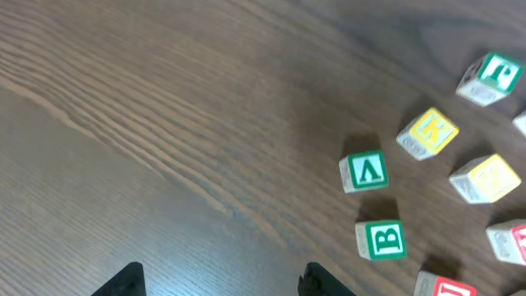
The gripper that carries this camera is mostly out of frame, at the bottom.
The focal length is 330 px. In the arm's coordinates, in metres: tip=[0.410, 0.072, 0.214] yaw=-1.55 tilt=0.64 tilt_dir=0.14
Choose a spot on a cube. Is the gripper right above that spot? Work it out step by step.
Cube: at (491, 77)
Where the gripper would land: (238, 243)
Offset right in the image ≈ 0.220 m
Offset up in the image ≈ 0.143 m
Image right, in the arm's axes = (cos(yaw), sin(yaw)) = (cos(-1.55), sin(-1.55)) = (0.021, -1.000)
Image up, in the arm's axes = (-sin(yaw), cos(yaw)) = (1.000, 0.021)
Move = offset right × image right + offset up × image up = 0.220 × (0.021, -1.000) + 0.143 × (1.000, 0.021) = (0.148, -0.217) m
Goal = tip + move = (0.410, 0.072) + (0.148, -0.217) = (0.558, -0.145) m
Length of the move = √(0.148² + (-0.217)²) = 0.263 m
Lined up (within 0.02 m)? 0.263 ≥ 0.02, so no
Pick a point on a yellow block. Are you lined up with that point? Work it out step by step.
Yellow block: at (435, 130)
Where the gripper would land: (238, 243)
Offset right in the image ≈ 0.169 m
Offset up in the image ≈ 0.098 m
Image right, in the arm's axes = (cos(yaw), sin(yaw)) = (cos(-1.55), sin(-1.55)) = (0.021, -1.000)
Image up, in the arm's axes = (-sin(yaw), cos(yaw)) = (1.000, 0.021)
Move = offset right × image right + offset up × image up = 0.169 × (0.021, -1.000) + 0.098 × (1.000, 0.021) = (0.102, -0.167) m
Goal = tip + move = (0.410, 0.072) + (0.102, -0.167) = (0.512, -0.095) m
Length of the move = √(0.102² + (-0.167)²) = 0.196 m
Lined up (within 0.02 m)? 0.196 ≥ 0.02, so no
